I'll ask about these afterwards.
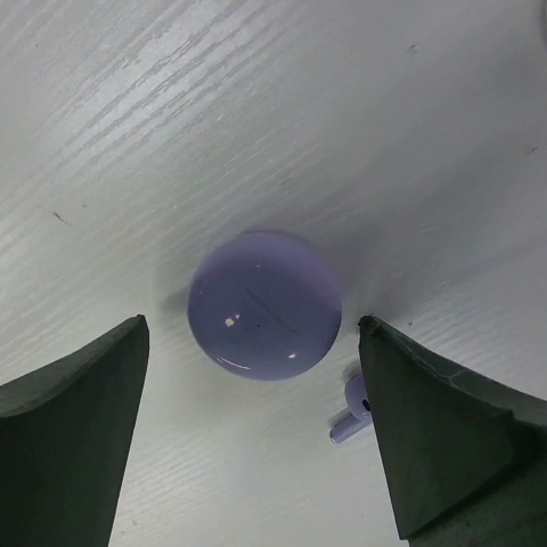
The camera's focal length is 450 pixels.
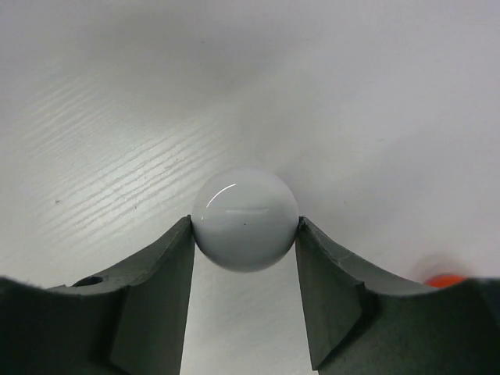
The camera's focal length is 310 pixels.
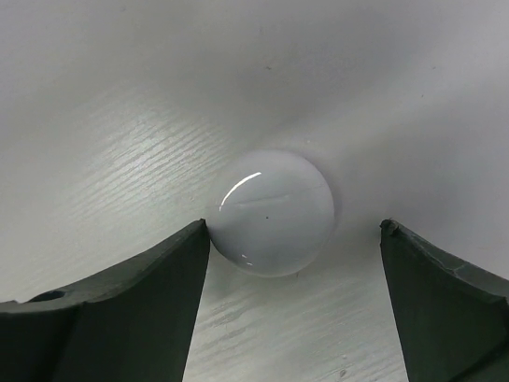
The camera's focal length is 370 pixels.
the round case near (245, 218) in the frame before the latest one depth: 129 millimeters.
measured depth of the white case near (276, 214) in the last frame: 141 millimeters.
